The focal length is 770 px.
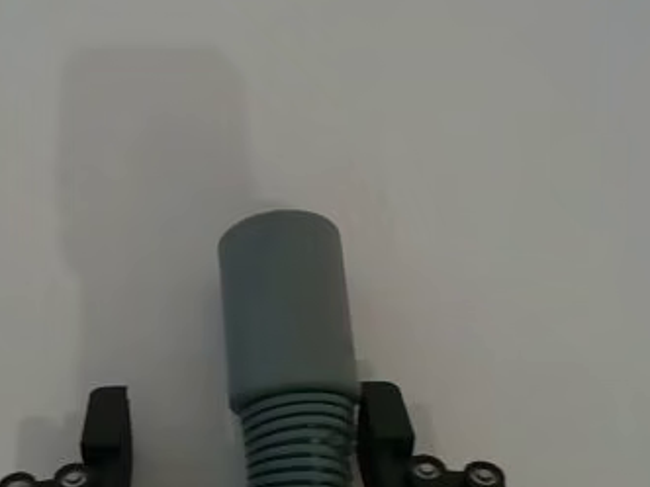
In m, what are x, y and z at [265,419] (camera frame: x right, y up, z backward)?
(-0.012, -0.036, -0.153)

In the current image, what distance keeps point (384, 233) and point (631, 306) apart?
0.061 metres

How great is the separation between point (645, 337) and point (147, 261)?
119 mm

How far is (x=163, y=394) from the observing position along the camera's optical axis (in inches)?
6.63

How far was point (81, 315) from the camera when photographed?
173mm

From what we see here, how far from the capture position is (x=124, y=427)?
0.156 meters

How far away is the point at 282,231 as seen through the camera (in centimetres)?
16.7

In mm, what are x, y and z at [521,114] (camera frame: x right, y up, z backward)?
(50, 33, -213)

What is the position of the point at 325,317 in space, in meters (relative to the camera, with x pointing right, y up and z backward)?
(0.000, -0.016, -0.161)

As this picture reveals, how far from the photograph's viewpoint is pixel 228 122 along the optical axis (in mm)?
199

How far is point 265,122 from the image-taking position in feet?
0.659

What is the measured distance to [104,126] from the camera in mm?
193

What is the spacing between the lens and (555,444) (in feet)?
0.586

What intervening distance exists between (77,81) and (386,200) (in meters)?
0.084

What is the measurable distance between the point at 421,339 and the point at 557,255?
0.136ft

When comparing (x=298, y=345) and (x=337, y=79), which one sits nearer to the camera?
(x=298, y=345)

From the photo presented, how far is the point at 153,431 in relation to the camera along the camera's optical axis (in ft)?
0.540

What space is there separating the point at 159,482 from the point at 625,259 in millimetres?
125

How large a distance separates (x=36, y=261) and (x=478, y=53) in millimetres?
128
